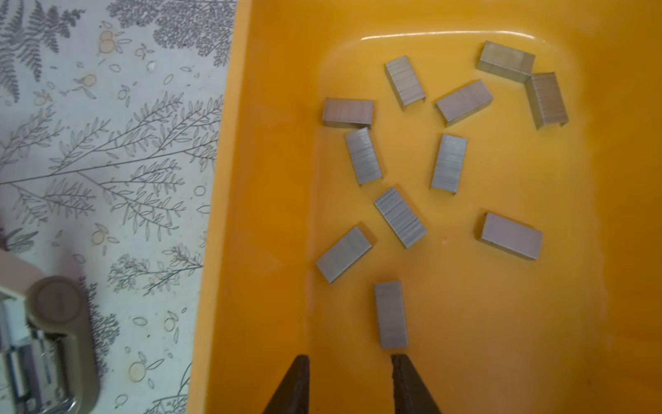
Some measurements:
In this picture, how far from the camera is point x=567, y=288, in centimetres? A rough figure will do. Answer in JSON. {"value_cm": 12}
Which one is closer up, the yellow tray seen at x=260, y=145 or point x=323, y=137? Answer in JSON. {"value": "yellow tray seen at x=260, y=145"}
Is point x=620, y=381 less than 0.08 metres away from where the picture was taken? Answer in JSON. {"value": false}
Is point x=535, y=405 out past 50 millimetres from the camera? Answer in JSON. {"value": true}
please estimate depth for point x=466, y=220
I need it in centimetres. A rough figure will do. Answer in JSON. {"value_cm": 13}
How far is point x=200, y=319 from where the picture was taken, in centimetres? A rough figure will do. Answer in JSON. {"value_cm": 8}
